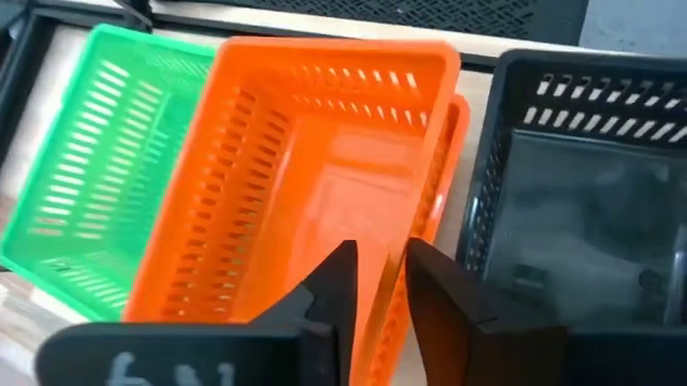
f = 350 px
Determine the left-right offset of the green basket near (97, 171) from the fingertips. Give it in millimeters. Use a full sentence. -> Seen from the wrist camera, the green basket near (97, 171) is offset from the fingertips by 182mm to the left.
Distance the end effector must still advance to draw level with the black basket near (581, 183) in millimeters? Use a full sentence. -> Looking down the gripper's axis, the fingertips are behind the black basket near (581, 183) by 75mm.
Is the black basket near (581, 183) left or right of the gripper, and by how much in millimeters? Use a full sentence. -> Centering the tool tip on the black basket near (581, 183) calls for a sideways translation of 112mm to the right.
